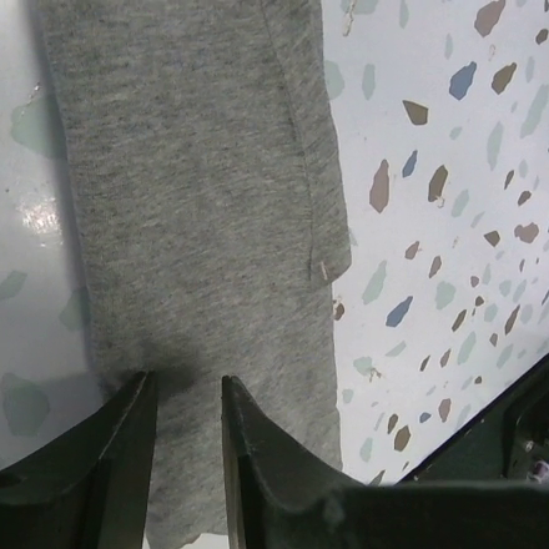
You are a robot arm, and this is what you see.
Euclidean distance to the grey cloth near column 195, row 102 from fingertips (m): 0.080
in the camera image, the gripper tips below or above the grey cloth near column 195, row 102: below
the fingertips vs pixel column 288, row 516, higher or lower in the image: higher
